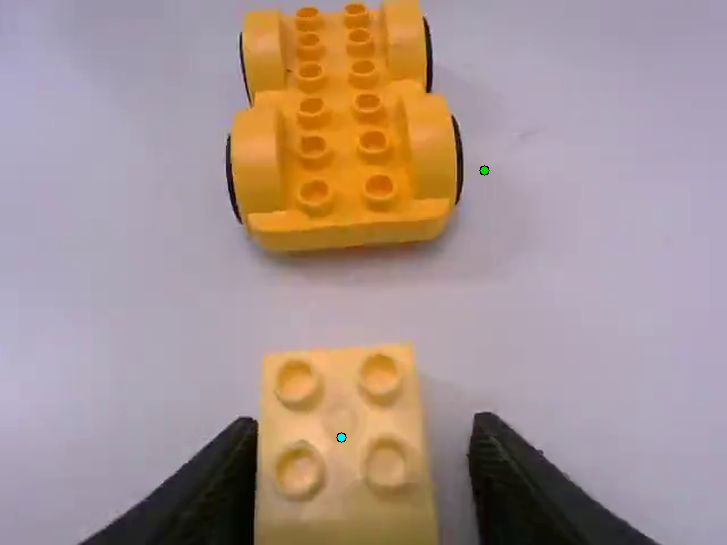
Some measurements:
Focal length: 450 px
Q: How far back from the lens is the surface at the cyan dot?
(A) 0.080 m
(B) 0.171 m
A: (A)
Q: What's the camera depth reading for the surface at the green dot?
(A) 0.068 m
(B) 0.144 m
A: (B)
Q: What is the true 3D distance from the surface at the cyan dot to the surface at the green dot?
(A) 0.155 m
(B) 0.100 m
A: (B)
